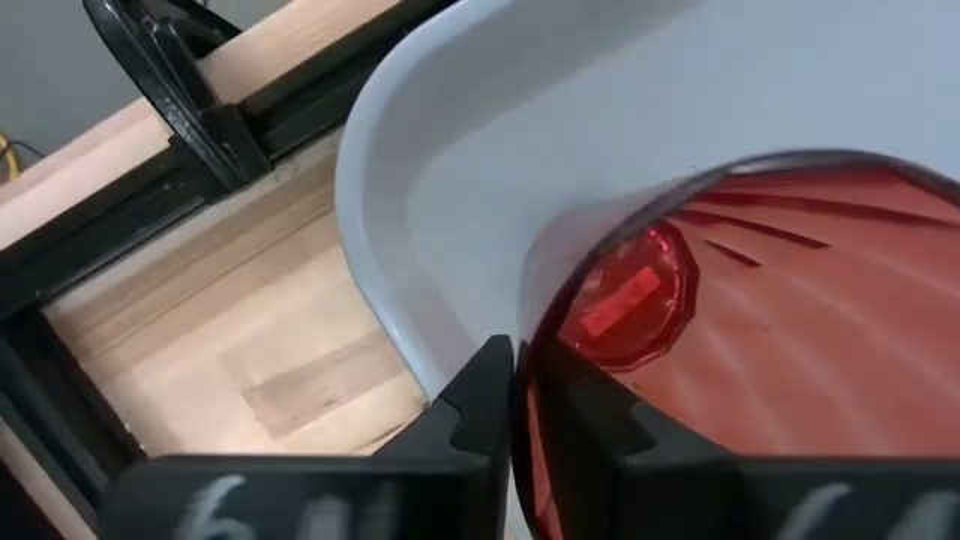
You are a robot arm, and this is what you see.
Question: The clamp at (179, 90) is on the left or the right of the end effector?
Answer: Left, I think.

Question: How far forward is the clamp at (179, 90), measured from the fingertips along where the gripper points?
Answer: About 6.3 cm along the axis.

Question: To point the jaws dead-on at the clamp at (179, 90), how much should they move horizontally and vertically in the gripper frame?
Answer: The gripper should go 10.5 cm to the left and 5.8 cm up.

